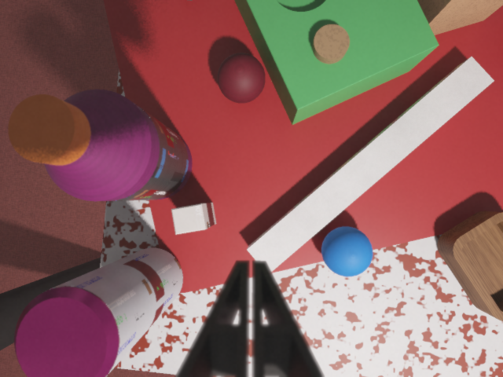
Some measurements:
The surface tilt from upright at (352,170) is 90°.
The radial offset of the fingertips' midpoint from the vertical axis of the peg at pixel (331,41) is 14 centimeters.
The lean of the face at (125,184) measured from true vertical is 32°.
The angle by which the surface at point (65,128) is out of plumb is 90°.
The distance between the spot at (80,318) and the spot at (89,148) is 8 centimeters.
